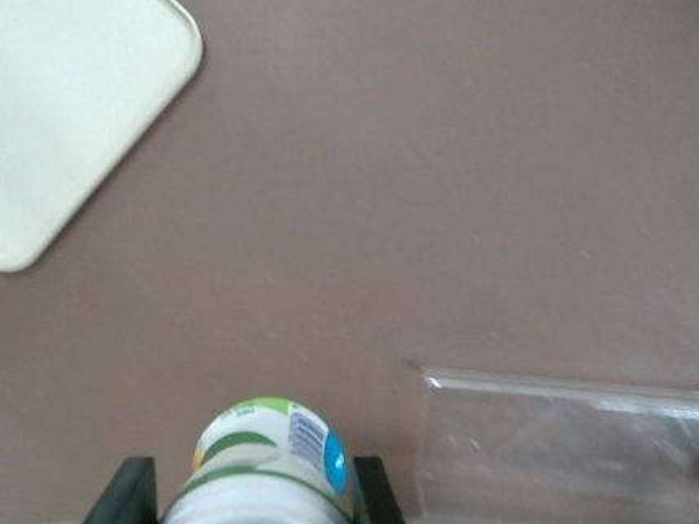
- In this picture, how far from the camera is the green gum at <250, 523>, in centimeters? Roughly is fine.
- ~13 cm
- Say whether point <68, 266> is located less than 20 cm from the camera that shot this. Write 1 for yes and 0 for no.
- 0
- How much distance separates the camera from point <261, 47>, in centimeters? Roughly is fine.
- ~49 cm
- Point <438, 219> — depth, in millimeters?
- ~508 mm
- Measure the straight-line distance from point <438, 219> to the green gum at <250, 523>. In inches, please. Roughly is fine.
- ~16 in
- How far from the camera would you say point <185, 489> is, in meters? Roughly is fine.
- ~0.15 m
